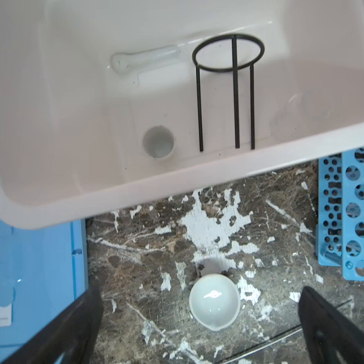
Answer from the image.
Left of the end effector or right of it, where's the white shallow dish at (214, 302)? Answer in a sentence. To grasp the white shallow dish at (214, 302), the jaws have to slide right.
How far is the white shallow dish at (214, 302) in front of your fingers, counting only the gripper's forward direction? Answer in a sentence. The fingertips would draw even with the white shallow dish at (214, 302) after a forward move of 0.112 metres.
